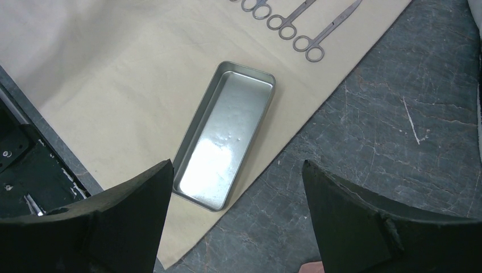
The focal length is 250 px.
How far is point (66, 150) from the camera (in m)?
0.385
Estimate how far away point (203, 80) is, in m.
0.382
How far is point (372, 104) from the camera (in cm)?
34.4
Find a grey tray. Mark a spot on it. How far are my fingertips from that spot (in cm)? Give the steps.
Where the fingertips would meet: pixel (237, 165), depth ≈ 15.0 cm
Grey tray: pixel (238, 96), depth ≈ 36.9 cm
Forward = object depth - fingertip depth = 36.9 - 15.0 = 21.9 cm
Right of the fingertips ≈ 0.0 cm
Down from the fingertips ≈ -7.8 cm
Distance = √(forward² + right² + down²) = √(21.9² + 0.0² + (-7.8)²) = 23.2 cm
